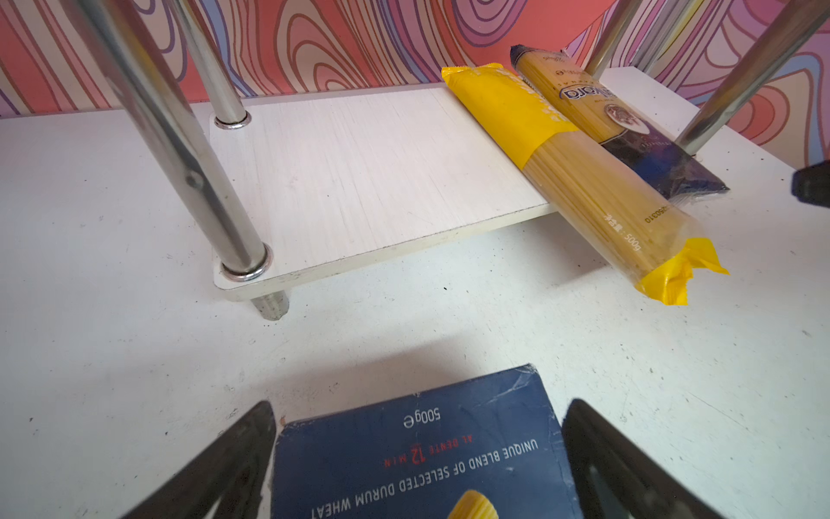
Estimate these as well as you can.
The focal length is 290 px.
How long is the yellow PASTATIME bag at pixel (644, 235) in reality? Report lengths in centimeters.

28.1 centimeters

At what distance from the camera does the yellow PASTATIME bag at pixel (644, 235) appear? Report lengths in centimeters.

20.8 centimeters

